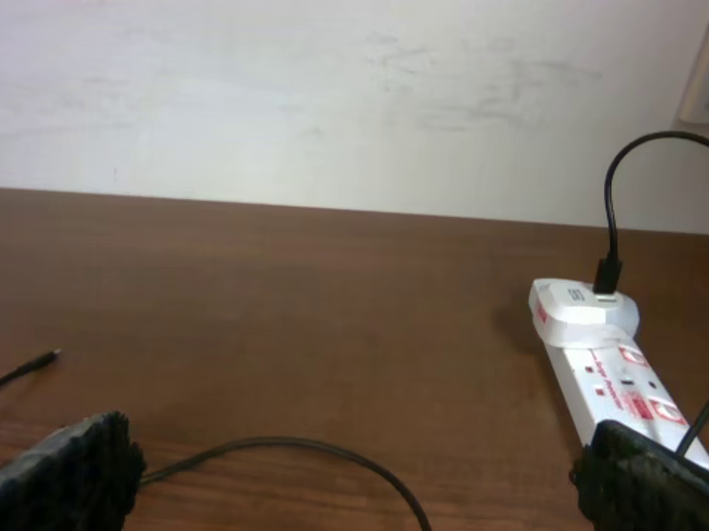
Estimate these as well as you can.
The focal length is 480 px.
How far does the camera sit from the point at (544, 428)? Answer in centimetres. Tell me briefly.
Its depth is about 32.0 centimeters.
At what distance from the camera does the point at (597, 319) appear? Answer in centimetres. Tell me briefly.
About 34.2 centimeters from the camera.
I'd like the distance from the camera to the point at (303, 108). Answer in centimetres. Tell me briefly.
The camera is 57.0 centimeters from the point at (303, 108).
